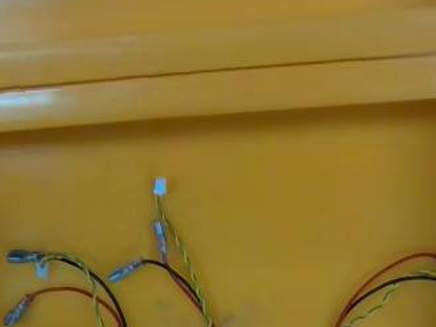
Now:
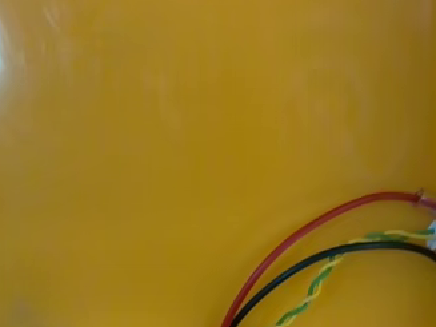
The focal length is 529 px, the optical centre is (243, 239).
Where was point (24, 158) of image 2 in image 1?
[254, 238]
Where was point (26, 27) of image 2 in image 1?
[259, 182]
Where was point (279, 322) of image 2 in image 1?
[369, 312]
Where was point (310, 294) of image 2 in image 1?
[384, 300]
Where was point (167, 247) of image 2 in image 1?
[317, 277]
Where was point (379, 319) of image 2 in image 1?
[416, 310]
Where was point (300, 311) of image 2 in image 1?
[379, 307]
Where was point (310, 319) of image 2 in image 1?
[383, 310]
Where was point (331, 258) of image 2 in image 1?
[394, 284]
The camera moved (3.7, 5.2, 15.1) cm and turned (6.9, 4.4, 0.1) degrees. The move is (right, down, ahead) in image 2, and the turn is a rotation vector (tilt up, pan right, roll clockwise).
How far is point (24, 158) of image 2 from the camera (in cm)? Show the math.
In image 1: (254, 238)
Lens distortion: small
Corrected for the turn = (254, 238) rotated by (-6.9, -4.4, -0.1) degrees = (213, 302)
Shift in x = 213 - 24 = 189 px
Pixels from centre = 213 - 243 = -30 px
Depth = (focal length * move right - pixels from centre * move ahead) / shift = (529 * 3.7 - (-30) * 15.1) / 189 = (1957.3 - (-453)) / 189 = 2410.3 / 189 = 12.8 cm
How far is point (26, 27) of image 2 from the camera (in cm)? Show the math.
In image 1: (259, 182)
Lens distortion: small
Corrected for the turn = (259, 182) rotated by (-6.9, -4.4, -0.1) degrees = (218, 246)
Shift in y = 246 - 27 = 219 px
Pixels from centre = 246 - 239 = 7 px
Depth = (focal length * move down - pixels from centre * move ahead) / shift = (529 * 5.2 - 7 * 15.1) / 219 = (2750.8 - 105.7) / 219 = 2645.1 / 219 = 12.1 cm
